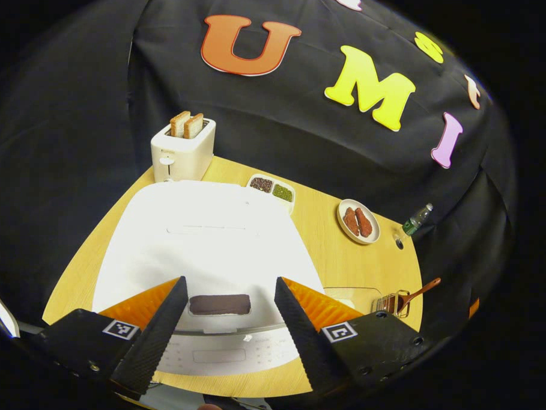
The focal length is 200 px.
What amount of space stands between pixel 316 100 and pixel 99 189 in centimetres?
92.5

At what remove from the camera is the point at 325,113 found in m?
0.574

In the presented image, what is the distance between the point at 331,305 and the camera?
0.109 metres

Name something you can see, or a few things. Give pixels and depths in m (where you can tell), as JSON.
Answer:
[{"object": "white rice cooker", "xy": [216, 243]}, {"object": "spoon", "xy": [418, 295]}, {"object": "toaster", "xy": [183, 147], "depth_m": 0.355}]

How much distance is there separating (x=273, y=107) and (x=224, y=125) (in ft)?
0.606

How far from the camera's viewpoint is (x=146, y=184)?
1.504 ft

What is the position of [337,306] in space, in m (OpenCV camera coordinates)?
(0.047, 0.075, 0.107)

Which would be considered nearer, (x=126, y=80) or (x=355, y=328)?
(x=355, y=328)

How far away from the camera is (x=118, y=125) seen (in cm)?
49.9

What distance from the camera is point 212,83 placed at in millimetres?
493

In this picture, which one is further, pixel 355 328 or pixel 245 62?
pixel 245 62

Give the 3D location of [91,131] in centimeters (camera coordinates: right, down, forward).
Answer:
(-61.5, -30.2, 39.1)

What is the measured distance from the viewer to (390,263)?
0.530 m

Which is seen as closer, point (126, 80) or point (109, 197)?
point (126, 80)

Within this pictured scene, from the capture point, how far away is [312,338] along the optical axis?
0.075 metres

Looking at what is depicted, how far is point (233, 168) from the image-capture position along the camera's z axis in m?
0.607

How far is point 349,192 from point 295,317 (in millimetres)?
772

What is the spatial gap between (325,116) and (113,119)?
779 millimetres
